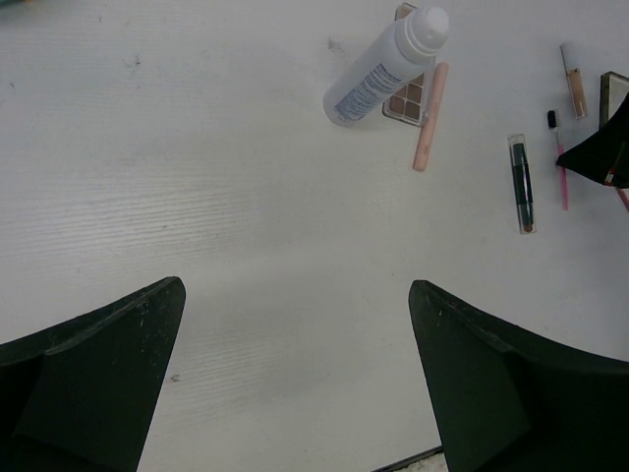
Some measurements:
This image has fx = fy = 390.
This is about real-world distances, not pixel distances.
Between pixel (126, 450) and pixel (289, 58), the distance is 36.5 centimetres.
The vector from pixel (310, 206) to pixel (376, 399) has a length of 20.8 centimetres.
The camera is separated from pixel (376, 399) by 39.2 centimetres.
